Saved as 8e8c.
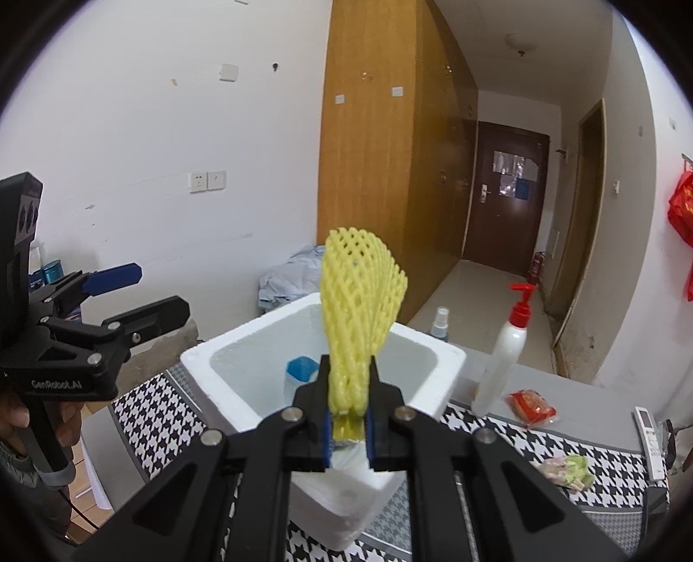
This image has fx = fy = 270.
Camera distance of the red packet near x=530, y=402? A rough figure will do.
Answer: 31 centimetres.
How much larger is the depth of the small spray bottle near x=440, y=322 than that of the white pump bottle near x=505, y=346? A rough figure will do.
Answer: 8 centimetres.
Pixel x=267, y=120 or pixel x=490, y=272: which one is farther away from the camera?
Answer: Pixel x=490, y=272.
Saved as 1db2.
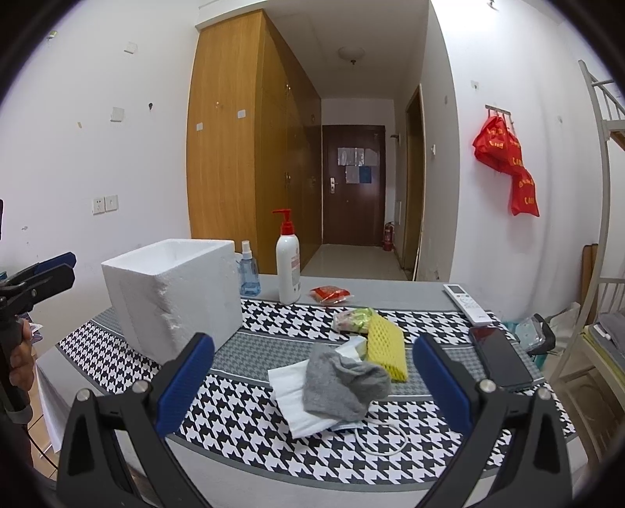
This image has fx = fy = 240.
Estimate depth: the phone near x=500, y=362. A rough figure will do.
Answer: 27 centimetres.
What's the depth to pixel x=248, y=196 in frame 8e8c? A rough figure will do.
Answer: 117 centimetres.
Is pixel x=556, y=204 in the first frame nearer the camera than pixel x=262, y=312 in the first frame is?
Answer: No.
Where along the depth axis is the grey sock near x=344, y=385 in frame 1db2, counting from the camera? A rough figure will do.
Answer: 23 centimetres.
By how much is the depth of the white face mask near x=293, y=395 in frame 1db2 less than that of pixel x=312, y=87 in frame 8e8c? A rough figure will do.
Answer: 98 centimetres.
